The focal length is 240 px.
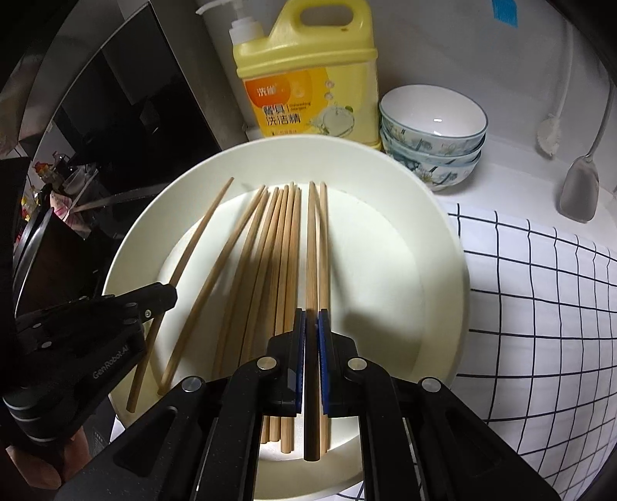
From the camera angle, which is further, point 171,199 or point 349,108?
point 171,199

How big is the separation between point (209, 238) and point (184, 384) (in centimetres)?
19.9

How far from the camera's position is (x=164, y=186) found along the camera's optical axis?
1.177ft

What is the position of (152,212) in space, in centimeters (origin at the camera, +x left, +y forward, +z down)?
(16.6, 20.6, -5.3)

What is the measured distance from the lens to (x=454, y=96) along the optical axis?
179mm

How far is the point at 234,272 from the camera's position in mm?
208

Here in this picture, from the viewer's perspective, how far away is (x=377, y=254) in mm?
192

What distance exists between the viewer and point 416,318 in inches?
6.31

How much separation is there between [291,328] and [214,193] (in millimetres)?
175

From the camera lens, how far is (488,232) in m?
0.193

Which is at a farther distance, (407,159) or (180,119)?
(180,119)

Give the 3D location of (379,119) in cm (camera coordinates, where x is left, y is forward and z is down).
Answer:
(-7.5, 21.5, -15.5)

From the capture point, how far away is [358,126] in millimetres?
217

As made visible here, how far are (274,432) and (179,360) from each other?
4.10 inches

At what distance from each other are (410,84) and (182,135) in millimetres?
309

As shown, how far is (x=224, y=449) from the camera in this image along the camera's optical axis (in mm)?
40

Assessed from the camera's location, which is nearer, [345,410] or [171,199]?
[345,410]
